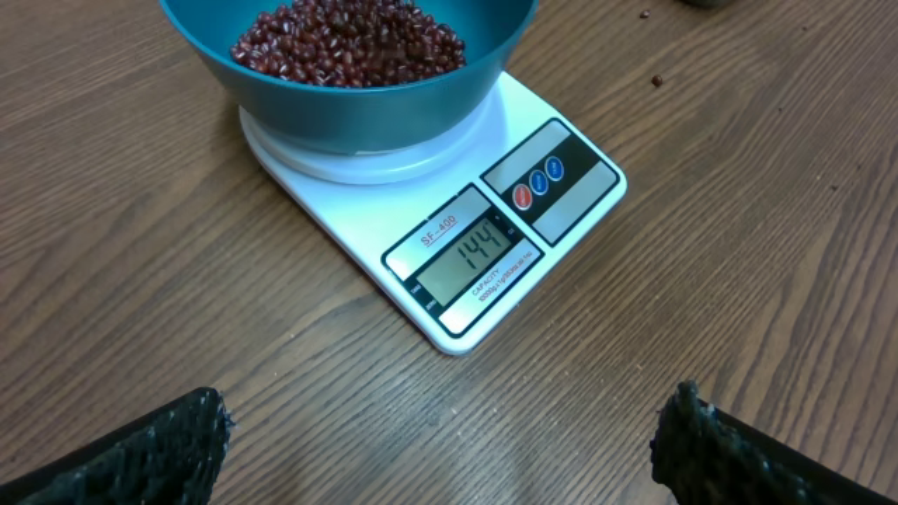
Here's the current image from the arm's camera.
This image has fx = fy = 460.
Find the distance between the teal bowl and the camera. 18.4 cm
So how far away from us is the white scale in this picture? 24.0 cm
Along whichever side is longest, how long is the display? 5.0 cm
